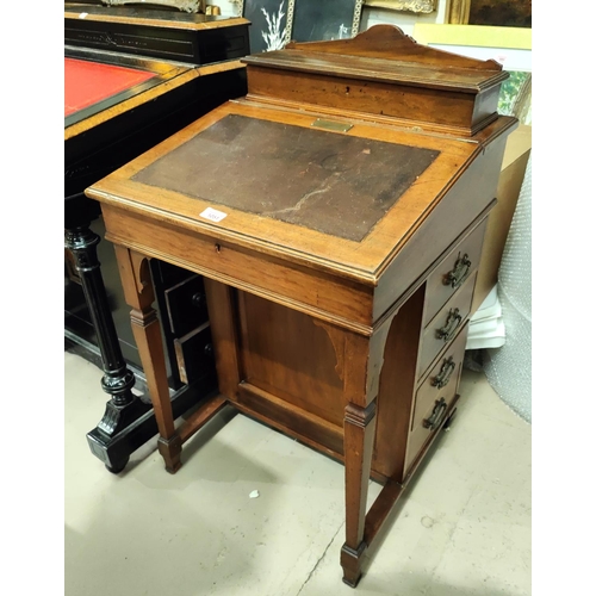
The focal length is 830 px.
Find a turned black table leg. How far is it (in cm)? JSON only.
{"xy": [107, 349], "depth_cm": 178.4}
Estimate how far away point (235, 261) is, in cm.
136.4
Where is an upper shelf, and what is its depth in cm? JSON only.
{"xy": [383, 80], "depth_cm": 147.1}
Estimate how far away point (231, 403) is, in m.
2.011
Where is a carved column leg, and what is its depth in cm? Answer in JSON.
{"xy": [359, 439], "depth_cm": 140.9}
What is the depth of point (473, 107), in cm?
141.7
